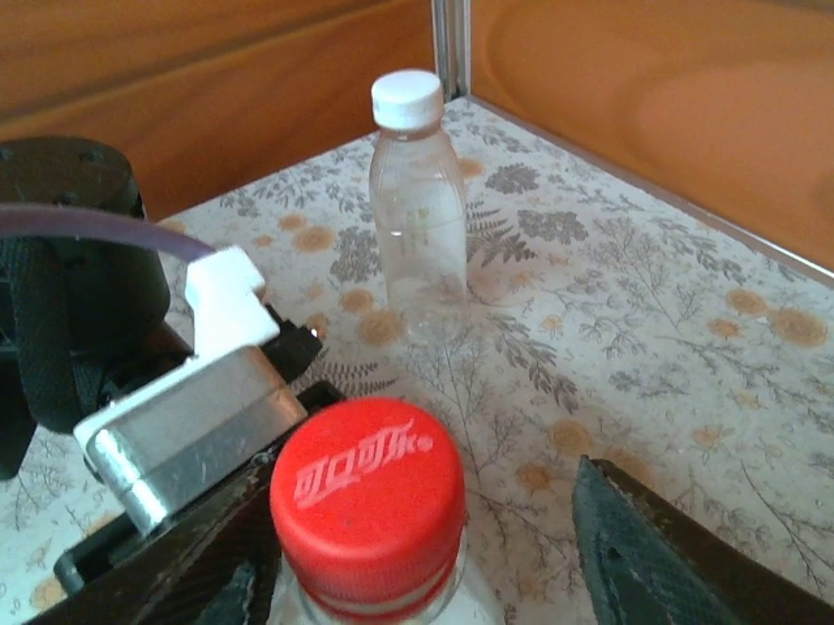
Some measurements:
Prompt: If the camera's view of one object were obstructed by the other after lining them up, which would be getting obstructed, the bottle located at (366, 488) or the white cap located at (407, 97)?
Response: The white cap.

Prompt: If the bottle located at (366, 488) gets picked up only if it is not closer to the camera than the white cap located at (407, 97), does the bottle located at (366, 488) get picked up?
Response: No.

